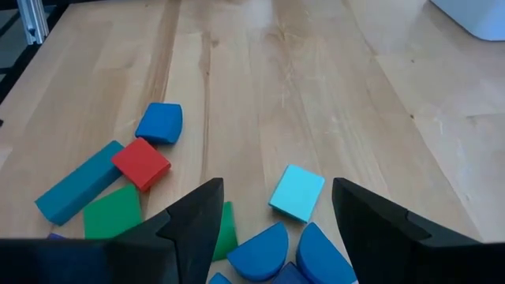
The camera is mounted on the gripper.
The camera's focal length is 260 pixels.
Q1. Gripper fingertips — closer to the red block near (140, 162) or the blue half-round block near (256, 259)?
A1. The answer is the blue half-round block.

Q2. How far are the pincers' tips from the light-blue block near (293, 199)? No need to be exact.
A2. approx 76 mm

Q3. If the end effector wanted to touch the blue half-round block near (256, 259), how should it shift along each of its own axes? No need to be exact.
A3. You'd move 9 mm left, 59 mm down and 19 mm forward.

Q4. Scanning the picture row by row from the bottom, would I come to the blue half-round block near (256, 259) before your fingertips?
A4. Yes.

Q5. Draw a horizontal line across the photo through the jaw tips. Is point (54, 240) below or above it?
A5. Point (54, 240) appears below the jaw tips in the photo.

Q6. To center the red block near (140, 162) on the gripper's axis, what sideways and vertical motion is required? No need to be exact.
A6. In gripper coordinates, pointing the fingers straight at the red block near (140, 162) calls for a shift of 99 mm left and 29 mm down.

